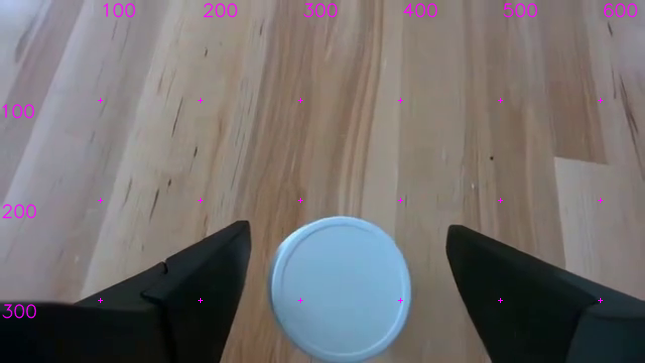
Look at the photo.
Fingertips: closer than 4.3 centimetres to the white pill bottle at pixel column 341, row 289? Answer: yes
